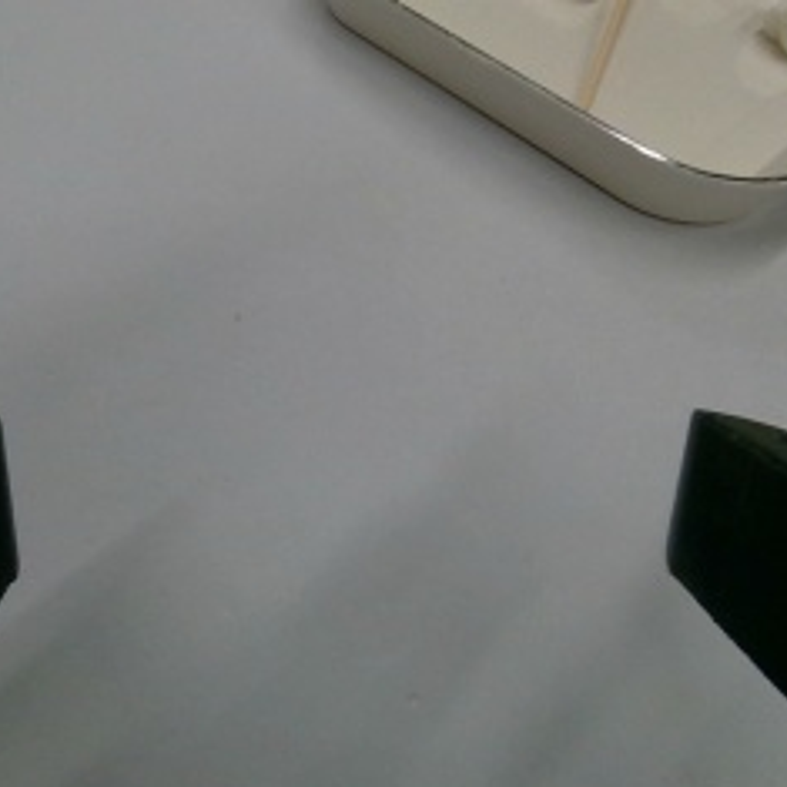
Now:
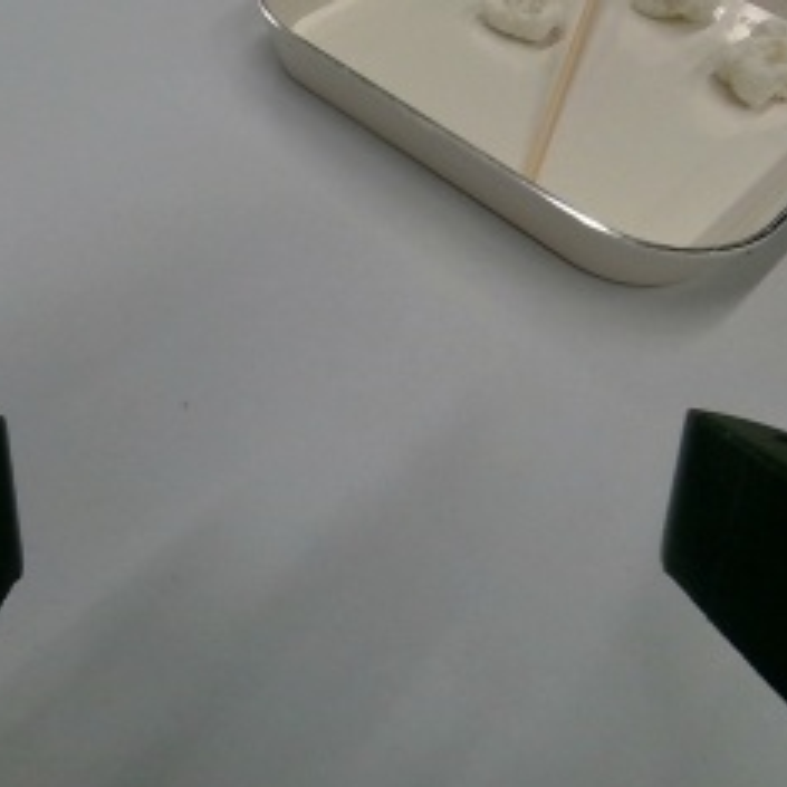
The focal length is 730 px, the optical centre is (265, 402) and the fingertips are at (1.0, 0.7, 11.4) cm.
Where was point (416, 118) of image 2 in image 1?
[469, 51]
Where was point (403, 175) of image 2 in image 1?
[454, 115]
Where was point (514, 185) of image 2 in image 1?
[569, 118]
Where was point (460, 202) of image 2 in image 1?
[511, 141]
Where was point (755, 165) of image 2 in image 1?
out of view
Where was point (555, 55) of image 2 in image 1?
[603, 9]
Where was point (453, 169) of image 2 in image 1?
[507, 105]
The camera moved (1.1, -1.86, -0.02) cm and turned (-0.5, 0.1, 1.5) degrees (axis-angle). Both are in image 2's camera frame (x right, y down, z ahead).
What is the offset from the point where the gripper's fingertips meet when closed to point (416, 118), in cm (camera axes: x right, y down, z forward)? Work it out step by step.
Match in image 1: (469, 51)
Lens distortion: small
With the camera's turn undone = (469, 51) rotated by (0.5, -0.1, -1.5) degrees = (459, 38)
Shift in y = 38 − 118 = -80 px
Pixels from centre = 38 − 402 = -364 px
Depth = (focal length × move down − pixels from centre × move ahead) / shift = (730 × (-1.86) − (-364) × (-0.02)) / (-80) = (-1357.8 − 7.28) / (-80) = -1365.08 / (-80) = 17.1 cm
Right of the camera = (x − centre x) × depth / focal length = (416 − 265) × 17.1 / 730 = 3.5 cm
Down from the camera = (y − centre y) × depth / focal length = (118 − 402) × 17.1 / 730 = -6.7 cm
From the fingertips = (right, down, depth) − fingertips = (3.5, -6.7, 17.1) − (1.0, 0.7, 11.4) = (2.5, -7.4, 5.7) cm
If I closed now, would that point be between the fingertips? no
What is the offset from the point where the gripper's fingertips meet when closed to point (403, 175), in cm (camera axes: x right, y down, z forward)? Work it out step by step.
Match in image 1: (454, 115)
Lens distortion: small
With the camera's turn undone = (454, 115) rotated by (0.5, -0.1, -1.5) degrees = (446, 103)
Shift in y = 103 − 175 = -72 px
Pixels from centre = 103 − 402 = -299 px
Depth = (focal length × move down − pixels from centre × move ahead) / shift = (730 × (-1.86) − (-299) × (-0.02)) / (-72) = (-1357.8 − 5.98) / (-72) = -1363.78 / (-72) = 18.9 cm
Right of the camera = (x − centre x) × depth / focal length = (403 − 265) × 18.9 / 730 = 3.6 cm
Down from the camera = (y − centre y) × depth / focal length = (175 − 402) × 18.9 / 730 = -5.9 cm
From the fingertips = (right, down, depth) − fingertips = (3.6, -5.9, 18.9) − (1.0, 0.7, 11.4) = (2.6, -6.6, 7.5) cm
If I closed now, would that point be between the fingertips? no
